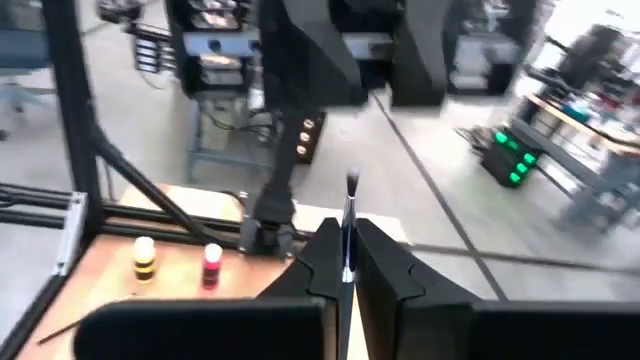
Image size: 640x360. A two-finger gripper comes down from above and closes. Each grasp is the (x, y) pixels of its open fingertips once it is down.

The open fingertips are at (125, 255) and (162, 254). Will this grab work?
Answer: Yes

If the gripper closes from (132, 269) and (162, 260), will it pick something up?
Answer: No

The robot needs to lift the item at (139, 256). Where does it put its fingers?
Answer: [[128, 257], [159, 253]]

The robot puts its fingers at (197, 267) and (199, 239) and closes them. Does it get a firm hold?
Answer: No

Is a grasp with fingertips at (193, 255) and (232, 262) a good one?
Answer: Yes

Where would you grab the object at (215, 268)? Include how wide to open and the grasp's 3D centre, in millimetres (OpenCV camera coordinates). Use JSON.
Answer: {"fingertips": [[198, 260], [225, 262]], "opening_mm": 49, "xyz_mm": [-202, 159, 614]}

